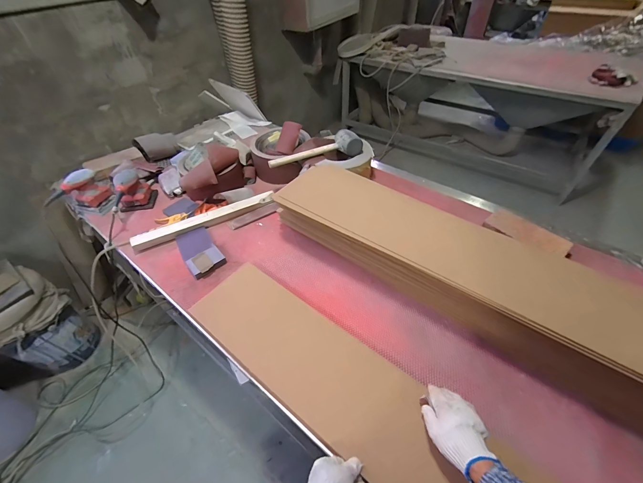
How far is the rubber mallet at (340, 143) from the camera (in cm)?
104.5
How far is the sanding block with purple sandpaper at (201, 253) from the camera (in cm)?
89.2
